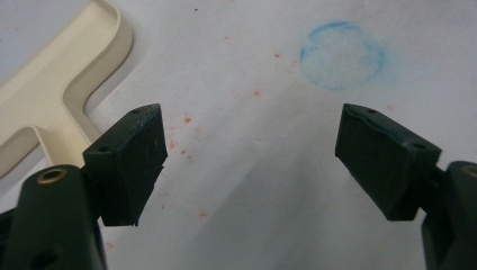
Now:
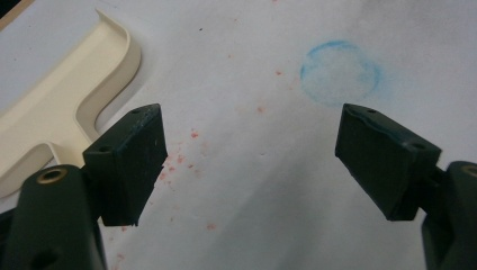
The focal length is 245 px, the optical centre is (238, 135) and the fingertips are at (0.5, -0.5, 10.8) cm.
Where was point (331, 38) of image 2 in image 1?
[333, 19]
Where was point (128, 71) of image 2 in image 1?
[119, 53]
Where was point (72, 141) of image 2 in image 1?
[59, 126]
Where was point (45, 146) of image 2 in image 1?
[30, 130]
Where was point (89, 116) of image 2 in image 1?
[77, 100]
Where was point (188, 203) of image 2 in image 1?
[180, 190]
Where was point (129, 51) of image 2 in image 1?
[120, 32]
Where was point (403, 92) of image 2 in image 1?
[408, 76]
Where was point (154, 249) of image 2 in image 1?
[144, 237]
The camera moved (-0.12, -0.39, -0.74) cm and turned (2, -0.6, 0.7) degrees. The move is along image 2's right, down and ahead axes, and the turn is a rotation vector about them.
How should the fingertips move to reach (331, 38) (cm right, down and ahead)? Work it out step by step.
Same point in image 1: (333, 19)
Lens distortion: small, but the shift is too small to rely on once the turn is undone
Estimated depth ≈ 16.2 cm
Right of the camera = (x - centre x) * depth / focal length = (331 - 238) * 16.2 / 245 = 6.1 cm
Down from the camera = (y - centre y) * depth / focal length = (38 - 135) * 16.2 / 245 = -6.4 cm
From the fingertips = (right, down, depth) - fingertips = (6.1, -6.4, 16.2) - (0.5, -0.5, 10.8) = (5.6, -5.9, 5.4) cm
Is that point where the fingertips would close? no
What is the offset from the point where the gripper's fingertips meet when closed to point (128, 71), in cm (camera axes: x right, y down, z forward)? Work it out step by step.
Same point in image 1: (119, 53)
Lens distortion: small
Corrected for the turn = (119, 53) rotated by (-2, 0.6, -0.7) degrees = (122, 64)
Disparity in y = 64 - 71 = -7 px, too small to triangulate
Estimated depth ≈ 19.2 cm
Right of the camera = (x - centre x) * depth / focal length = (128 - 238) * 19.2 / 245 = -8.6 cm
Down from the camera = (y - centre y) * depth / focal length = (71 - 135) * 19.2 / 245 = -5.0 cm
From the fingertips = (right, down, depth) - fingertips = (-8.6, -5.0, 19.2) - (0.5, -0.5, 10.8) = (-9.1, -4.5, 8.4) cm
Is that point where the fingertips would close? no
